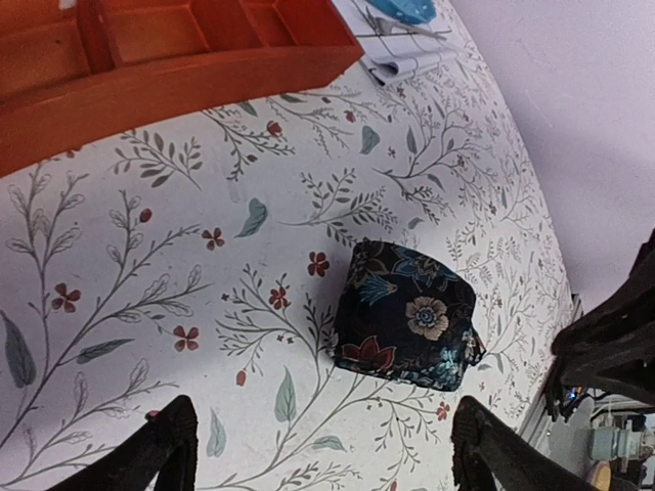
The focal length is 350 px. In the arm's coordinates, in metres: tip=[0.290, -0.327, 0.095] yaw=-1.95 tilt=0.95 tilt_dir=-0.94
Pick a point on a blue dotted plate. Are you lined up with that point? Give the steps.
Blue dotted plate: at (405, 14)
Spot straight below the gripper: (219, 387)
Offset right in the image ≈ 0.165 m
Offset up in the image ≈ 0.390 m
Image right, in the arm's axes = (cos(yaw), sin(yaw)) = (cos(-1.95), sin(-1.95)) = (-0.370, -0.929)
Image up, in the arm's axes = (-sin(yaw), cos(yaw)) = (0.929, -0.370)
Move = offset right · image right + offset up · image up = 0.165 · (-0.370, -0.929) + 0.390 · (0.929, -0.370) = (0.301, -0.298) m
New position = tip + move = (0.290, -0.327) + (0.301, -0.298) = (0.591, -0.625) m
Length of the move = √(0.301² + (-0.298)²) = 0.424 m
Lined up (within 0.02 m)? 0.424 ≥ 0.02, so no
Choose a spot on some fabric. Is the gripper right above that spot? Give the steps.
Fabric: at (403, 326)
Spot straight below the gripper: (219, 387)
Offset right in the image ≈ 0.075 m
Offset up in the image ≈ 0.032 m
Image right, in the arm's axes = (cos(yaw), sin(yaw)) = (cos(-1.95), sin(-1.95)) = (-0.370, -0.929)
Image up, in the arm's axes = (-sin(yaw), cos(yaw)) = (0.929, -0.370)
Move = offset right · image right + offset up · image up = 0.075 · (-0.370, -0.929) + 0.032 · (0.929, -0.370) = (0.002, -0.082) m
New position = tip + move = (0.290, -0.327) + (0.002, -0.082) = (0.292, -0.409) m
Length of the move = √(0.002² + (-0.082)²) = 0.082 m
Lined up (within 0.02 m)? 0.082 ≥ 0.02, so no
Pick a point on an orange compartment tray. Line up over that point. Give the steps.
Orange compartment tray: at (113, 58)
Spot straight below the gripper: (219, 387)
Offset right in the image ≈ -0.085 m
Offset up in the image ≈ 0.131 m
Image right, in the arm's axes = (cos(yaw), sin(yaw)) = (cos(-1.95), sin(-1.95)) = (-0.370, -0.929)
Image up, in the arm's axes = (-sin(yaw), cos(yaw)) = (0.929, -0.370)
Move = offset right · image right + offset up · image up = -0.085 · (-0.370, -0.929) + 0.131 · (0.929, -0.370) = (0.153, 0.030) m
New position = tip + move = (0.290, -0.327) + (0.153, 0.030) = (0.443, -0.297) m
Length of the move = √(0.153² + 0.030²) = 0.156 m
Lined up before the move (within 0.02 m)? 0.156 ≥ 0.02, so no
